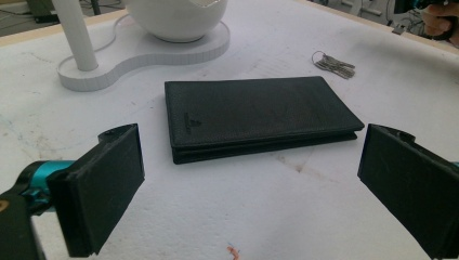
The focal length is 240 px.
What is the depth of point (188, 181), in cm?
18.5
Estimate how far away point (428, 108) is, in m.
0.30
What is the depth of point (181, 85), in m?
0.24
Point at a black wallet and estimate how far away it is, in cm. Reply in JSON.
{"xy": [235, 117], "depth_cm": 21.7}
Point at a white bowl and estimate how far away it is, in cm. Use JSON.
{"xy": [179, 20], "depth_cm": 27.4}
